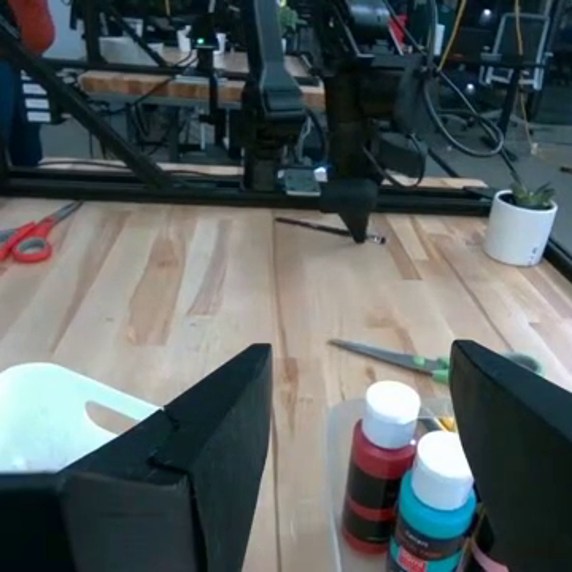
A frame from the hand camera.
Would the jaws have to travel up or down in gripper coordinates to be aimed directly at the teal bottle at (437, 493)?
down
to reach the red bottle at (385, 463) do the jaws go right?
yes
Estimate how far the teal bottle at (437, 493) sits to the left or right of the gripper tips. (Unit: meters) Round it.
0.04 meters to the right
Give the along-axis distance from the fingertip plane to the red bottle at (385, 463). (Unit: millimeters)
104 millimeters
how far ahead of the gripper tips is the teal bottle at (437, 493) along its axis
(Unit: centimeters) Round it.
8 centimeters
